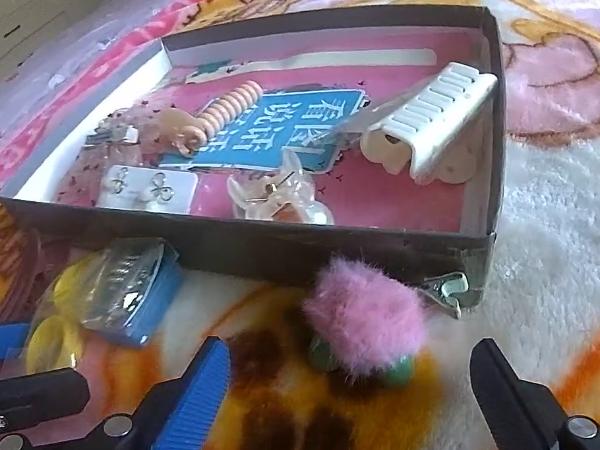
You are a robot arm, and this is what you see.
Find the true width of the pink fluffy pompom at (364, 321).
0.040 m.
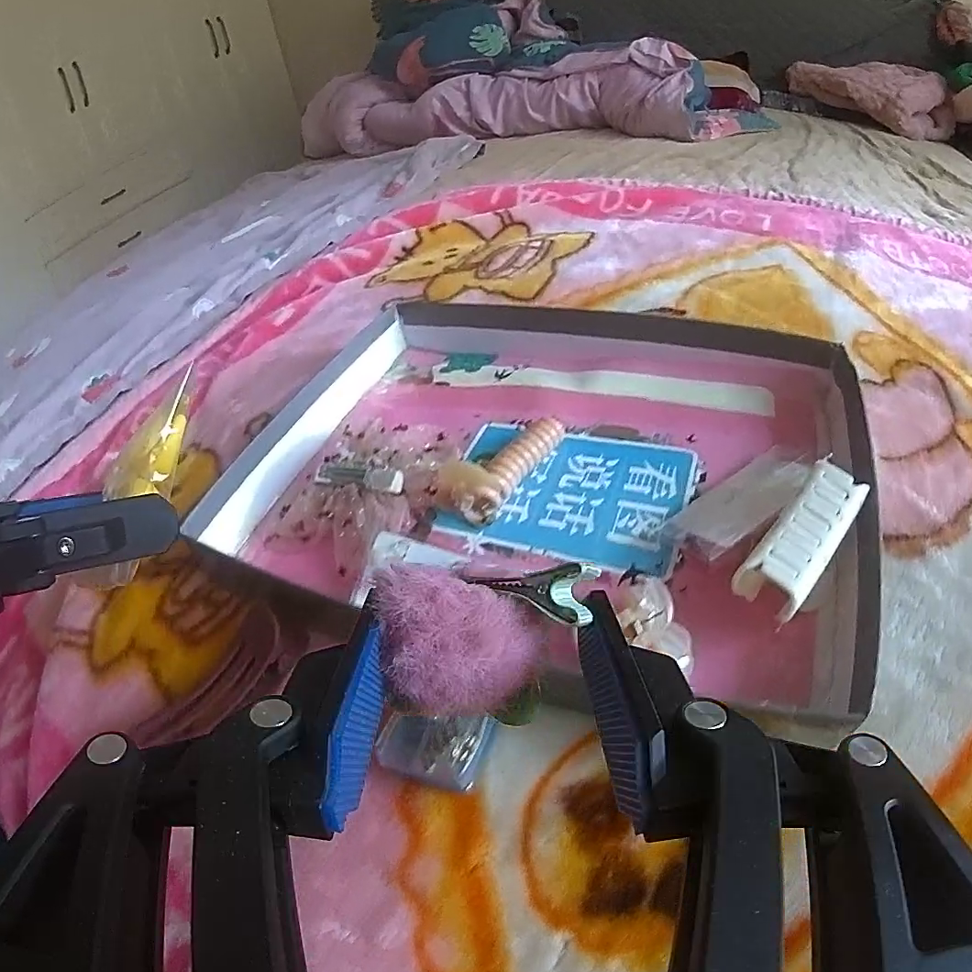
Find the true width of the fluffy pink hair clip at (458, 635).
0.031 m.
